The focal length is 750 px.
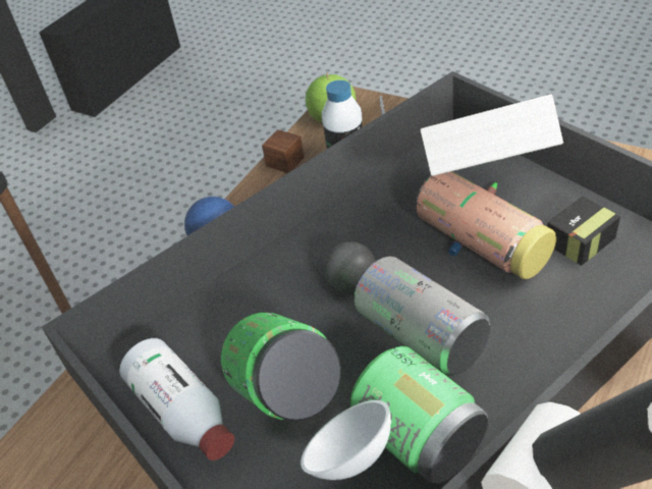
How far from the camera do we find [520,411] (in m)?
0.698

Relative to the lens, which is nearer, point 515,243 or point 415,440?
point 415,440

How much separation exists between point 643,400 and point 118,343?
565mm

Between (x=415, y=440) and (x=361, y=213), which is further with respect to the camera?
(x=361, y=213)

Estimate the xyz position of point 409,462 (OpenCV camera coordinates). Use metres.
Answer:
(0.069, 0.181, 0.624)

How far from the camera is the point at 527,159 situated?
95.6 centimetres

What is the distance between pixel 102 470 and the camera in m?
0.706

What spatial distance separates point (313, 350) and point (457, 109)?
0.493 m

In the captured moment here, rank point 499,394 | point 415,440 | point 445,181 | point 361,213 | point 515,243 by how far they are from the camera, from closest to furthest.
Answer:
point 415,440 → point 499,394 → point 515,243 → point 445,181 → point 361,213

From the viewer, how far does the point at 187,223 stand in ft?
2.840

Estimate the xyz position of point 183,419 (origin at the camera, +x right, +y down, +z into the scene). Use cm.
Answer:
(-12.8, 15.8, 67.7)

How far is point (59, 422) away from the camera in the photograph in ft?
2.461

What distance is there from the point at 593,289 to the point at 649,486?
22.2 centimetres

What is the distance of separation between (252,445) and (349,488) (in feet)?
0.338

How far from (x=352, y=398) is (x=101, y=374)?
28.7 centimetres

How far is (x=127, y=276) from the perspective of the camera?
0.780 meters

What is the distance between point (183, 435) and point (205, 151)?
5.904 ft

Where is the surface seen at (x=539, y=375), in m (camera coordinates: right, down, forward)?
(0.206, 0.126, 0.723)

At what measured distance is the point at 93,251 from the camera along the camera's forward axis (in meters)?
2.116

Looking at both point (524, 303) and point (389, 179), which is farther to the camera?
point (389, 179)

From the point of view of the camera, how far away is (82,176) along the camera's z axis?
2.373 metres

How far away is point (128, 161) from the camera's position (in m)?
2.403

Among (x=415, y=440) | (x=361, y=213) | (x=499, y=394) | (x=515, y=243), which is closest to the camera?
(x=415, y=440)
